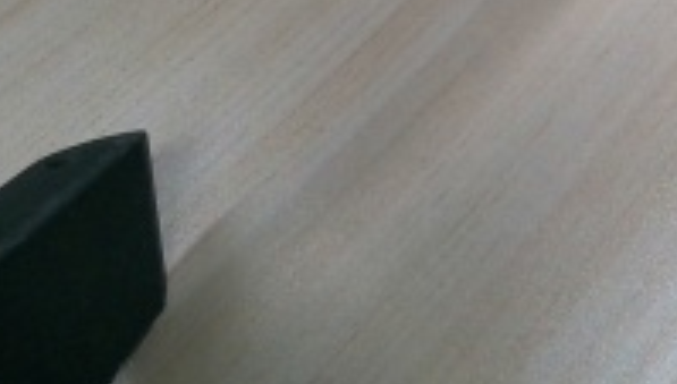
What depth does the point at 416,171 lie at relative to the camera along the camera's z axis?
0.352 ft

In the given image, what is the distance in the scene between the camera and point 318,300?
0.10 metres

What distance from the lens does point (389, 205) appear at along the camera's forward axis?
106 millimetres

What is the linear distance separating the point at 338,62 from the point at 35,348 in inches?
2.40

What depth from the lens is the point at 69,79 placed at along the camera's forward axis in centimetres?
12.1

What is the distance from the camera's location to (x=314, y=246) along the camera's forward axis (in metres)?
0.11

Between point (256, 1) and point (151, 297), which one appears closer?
point (151, 297)

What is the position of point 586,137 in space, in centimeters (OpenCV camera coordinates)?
(3.7, -0.8, 10.5)

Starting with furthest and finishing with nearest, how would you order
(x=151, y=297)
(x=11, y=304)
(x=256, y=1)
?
1. (x=256, y=1)
2. (x=151, y=297)
3. (x=11, y=304)

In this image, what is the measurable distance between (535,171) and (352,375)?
0.124 feet

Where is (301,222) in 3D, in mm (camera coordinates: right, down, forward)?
(-5, 4, 107)

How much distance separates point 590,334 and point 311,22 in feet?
0.21

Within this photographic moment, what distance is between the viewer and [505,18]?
0.11 m

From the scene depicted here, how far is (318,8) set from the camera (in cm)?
11.9

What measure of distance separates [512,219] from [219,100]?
1.88 inches

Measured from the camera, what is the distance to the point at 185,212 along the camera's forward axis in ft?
0.36

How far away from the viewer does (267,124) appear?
11.3 centimetres

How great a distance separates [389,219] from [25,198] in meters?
0.05

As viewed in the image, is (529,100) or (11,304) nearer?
(11,304)

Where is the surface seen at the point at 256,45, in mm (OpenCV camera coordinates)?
(-13, -23, 118)

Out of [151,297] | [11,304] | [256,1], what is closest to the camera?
[11,304]
